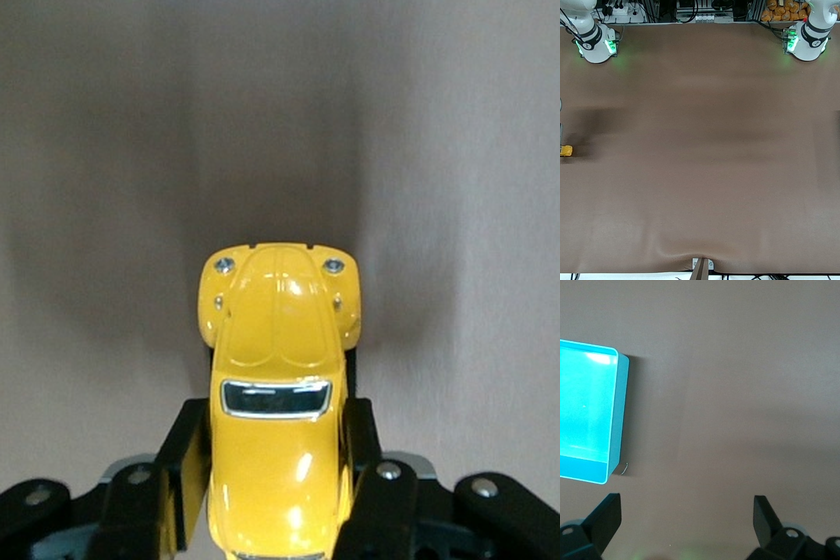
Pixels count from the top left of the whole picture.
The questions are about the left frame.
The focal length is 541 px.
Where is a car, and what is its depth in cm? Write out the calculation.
Position in the image: (277, 393)
Endpoints: (209, 400), (344, 400)
Apparent span = 344 − 209 = 135 px
Actual span ≈ 3.2 cm
Depth = focal length × actual span ÷ apparent span = 541 × 3.2 ÷ 135 = 12.8 cm
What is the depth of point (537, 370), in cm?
17.6
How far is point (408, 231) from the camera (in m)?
0.170
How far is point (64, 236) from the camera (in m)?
0.172
